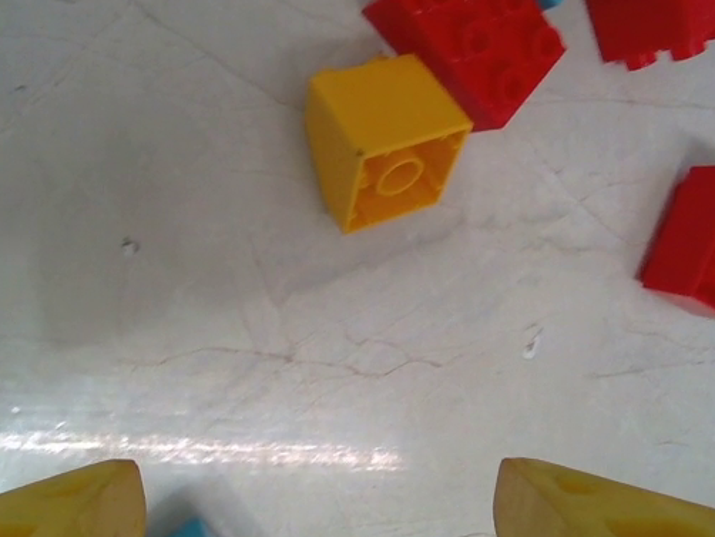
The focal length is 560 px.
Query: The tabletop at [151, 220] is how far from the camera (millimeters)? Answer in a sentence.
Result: The estimated depth of the tabletop at [151, 220] from the camera is 140 mm.
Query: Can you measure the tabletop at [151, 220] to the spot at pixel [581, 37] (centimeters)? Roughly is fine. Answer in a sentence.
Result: A straight line from the tabletop at [151, 220] to the spot at pixel [581, 37] would be 15 cm long.
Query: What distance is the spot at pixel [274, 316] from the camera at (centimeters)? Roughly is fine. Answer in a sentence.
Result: The z-distance from the camera to the spot at pixel [274, 316] is 16 cm.
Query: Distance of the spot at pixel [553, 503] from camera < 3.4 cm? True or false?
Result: False.
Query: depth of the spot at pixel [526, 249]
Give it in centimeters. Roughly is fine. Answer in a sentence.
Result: Measured from the camera, the spot at pixel [526, 249] is 19 cm away.
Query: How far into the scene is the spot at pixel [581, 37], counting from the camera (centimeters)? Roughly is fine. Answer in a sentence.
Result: The camera sees the spot at pixel [581, 37] at a depth of 19 cm.
